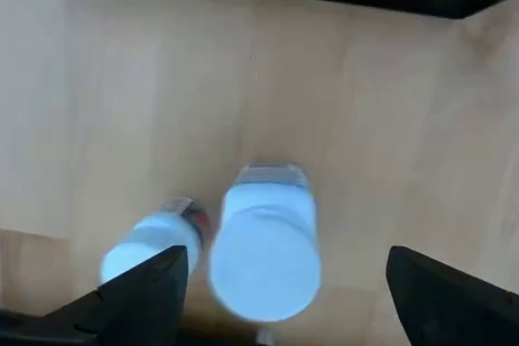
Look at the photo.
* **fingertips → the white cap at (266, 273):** 1.7 cm.
